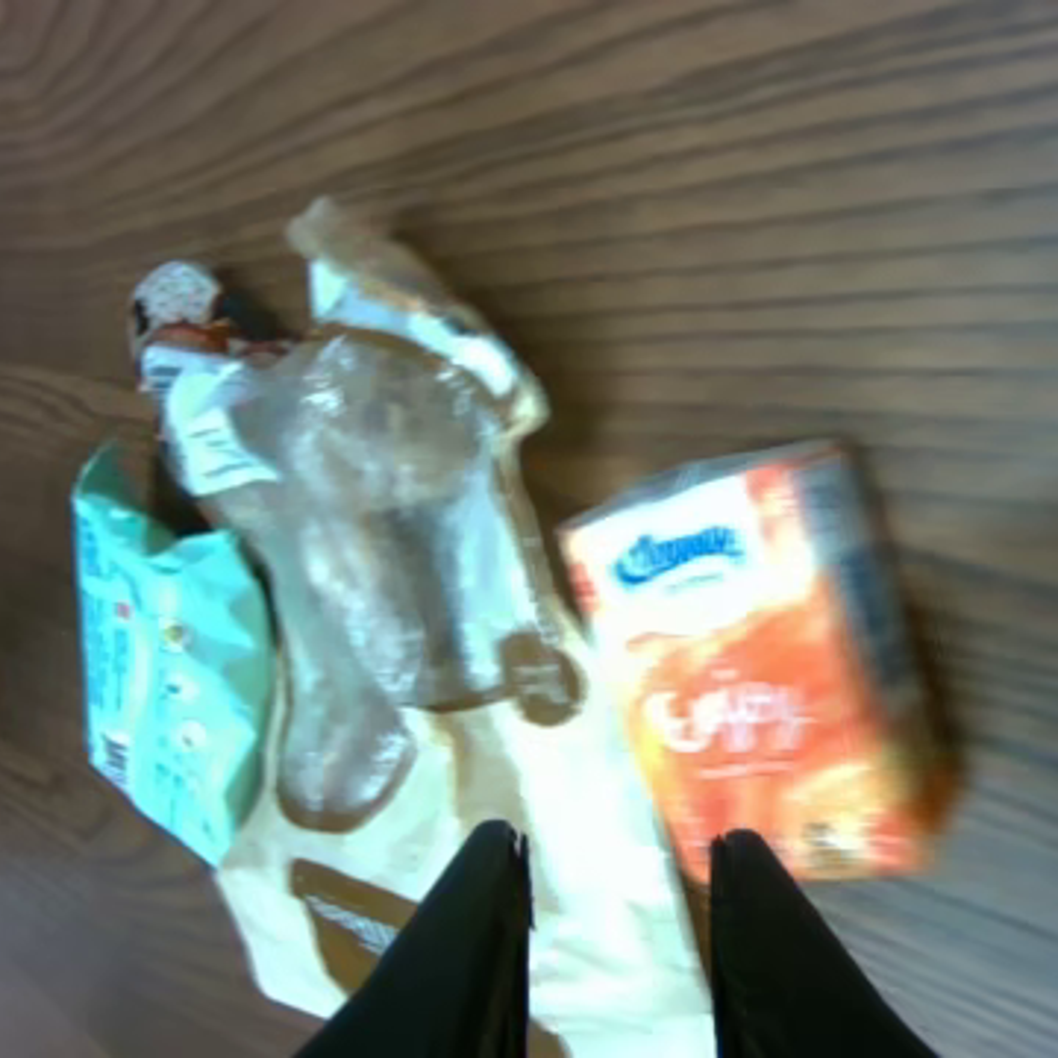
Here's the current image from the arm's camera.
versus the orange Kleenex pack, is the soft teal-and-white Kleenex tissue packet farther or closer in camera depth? farther
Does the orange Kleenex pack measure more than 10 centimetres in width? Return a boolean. false
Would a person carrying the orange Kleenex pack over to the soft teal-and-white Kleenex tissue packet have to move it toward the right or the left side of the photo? left
